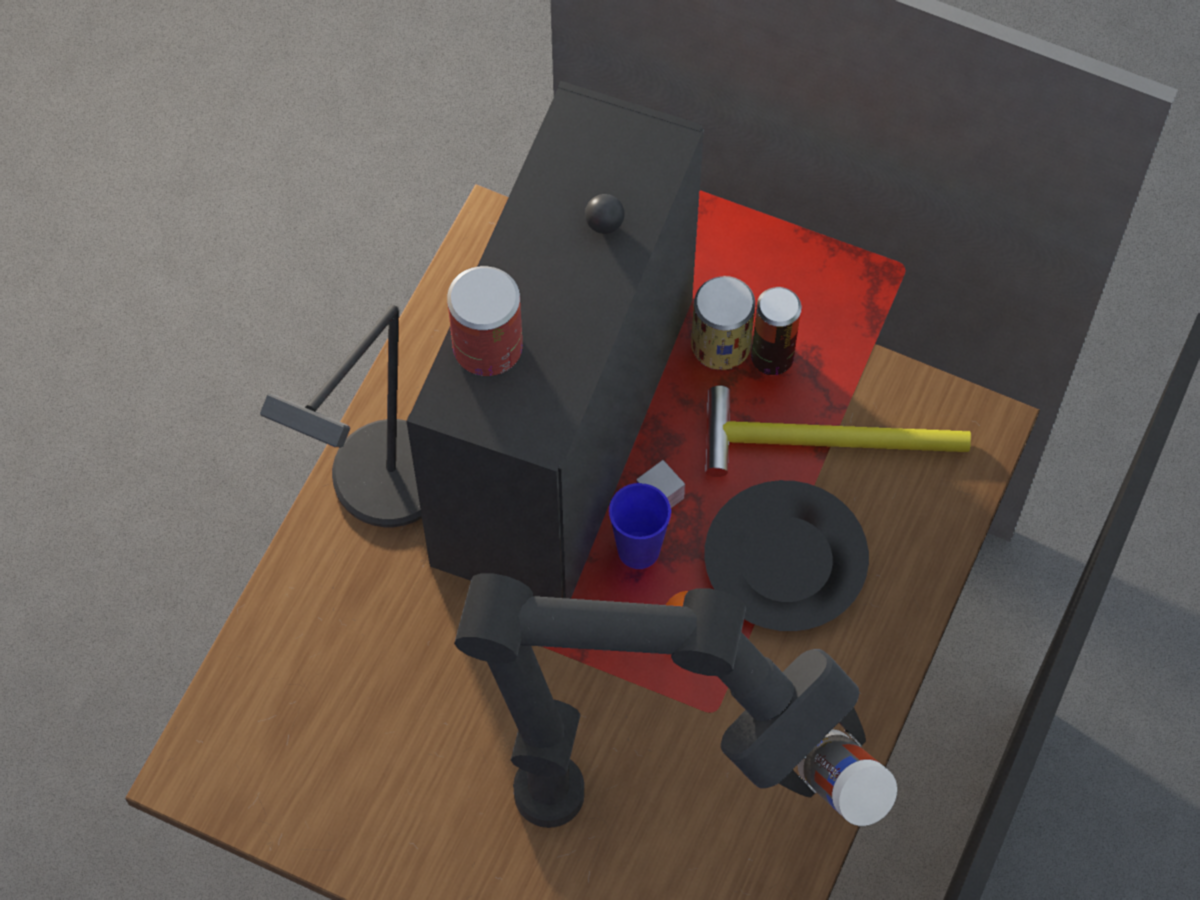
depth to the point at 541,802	2.75 m.
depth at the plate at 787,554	2.92 m.
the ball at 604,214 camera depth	2.63 m.
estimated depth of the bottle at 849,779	2.43 m.
